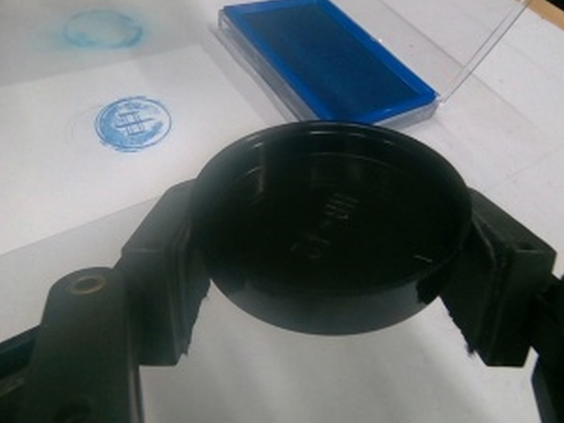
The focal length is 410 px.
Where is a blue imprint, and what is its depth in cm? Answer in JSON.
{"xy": [134, 121], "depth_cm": 22.1}
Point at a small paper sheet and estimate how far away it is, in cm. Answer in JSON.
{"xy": [76, 143], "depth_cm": 20.5}
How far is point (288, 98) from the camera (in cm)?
24.4
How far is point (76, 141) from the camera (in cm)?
20.6
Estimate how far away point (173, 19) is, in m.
0.287
